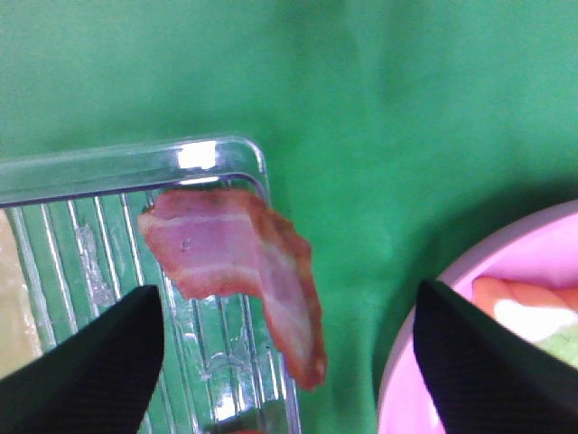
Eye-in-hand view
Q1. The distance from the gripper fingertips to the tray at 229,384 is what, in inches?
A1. About 4.4 in

